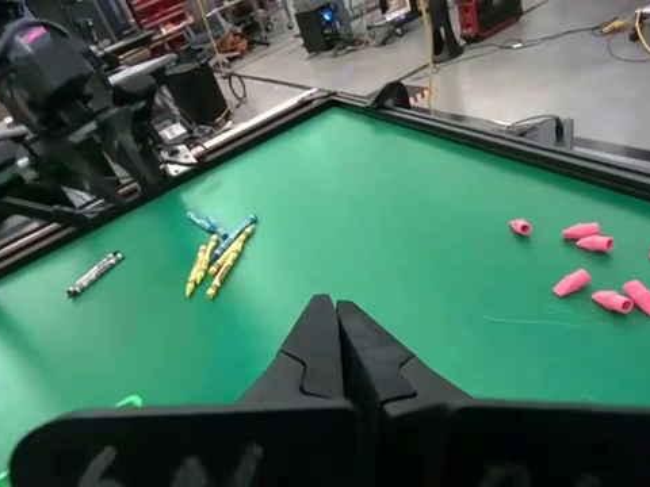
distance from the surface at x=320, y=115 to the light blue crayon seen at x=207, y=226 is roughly 36 cm
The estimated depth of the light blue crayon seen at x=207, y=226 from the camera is 60 cm.
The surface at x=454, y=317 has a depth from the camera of 35 cm.
